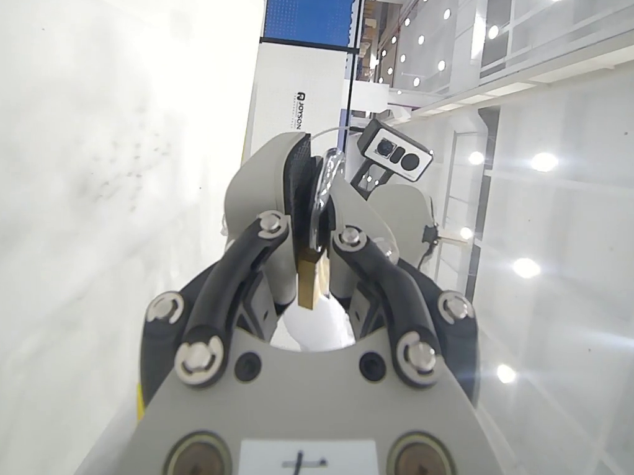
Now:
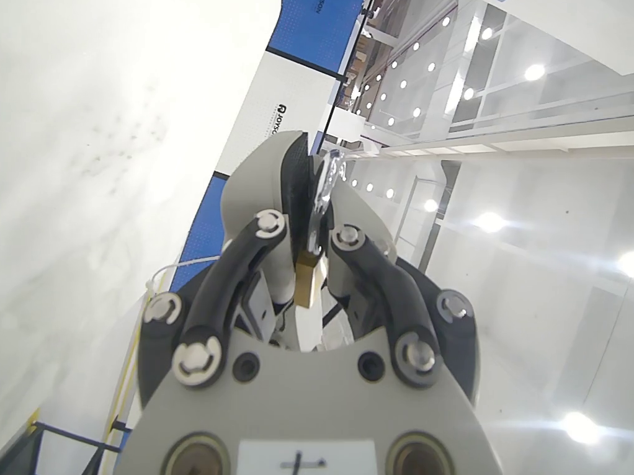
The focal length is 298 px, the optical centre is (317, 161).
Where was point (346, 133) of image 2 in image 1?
[372, 104]
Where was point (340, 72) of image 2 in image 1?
[350, 45]
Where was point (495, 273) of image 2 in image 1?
[559, 213]
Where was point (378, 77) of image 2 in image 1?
[393, 40]
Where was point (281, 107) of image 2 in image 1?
[300, 95]
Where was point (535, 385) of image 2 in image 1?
[621, 319]
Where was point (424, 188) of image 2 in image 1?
[465, 142]
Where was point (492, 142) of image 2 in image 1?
[528, 77]
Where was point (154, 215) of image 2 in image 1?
[184, 223]
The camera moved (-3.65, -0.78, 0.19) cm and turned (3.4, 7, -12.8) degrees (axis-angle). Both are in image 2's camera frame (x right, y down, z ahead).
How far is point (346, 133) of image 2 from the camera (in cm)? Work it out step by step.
Match in image 1: (372, 104)
Lens distortion: small
With the camera's turn undone = (372, 104) rotated by (-3.4, -7, 12.8) degrees = (344, 132)
Shift in x = 344 - 346 = -2 px, too small to triangulate
Depth by eye ≈ 576.6 cm
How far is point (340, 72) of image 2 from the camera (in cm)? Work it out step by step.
Match in image 1: (350, 45)
Lens distortion: small
With the camera's turn undone = (350, 45) rotated by (-3.4, -7, 12.8) degrees = (336, 72)
Shift in x = 336 - 340 = -4 px, too small to triangulate
Depth by eye ≈ 307.0 cm
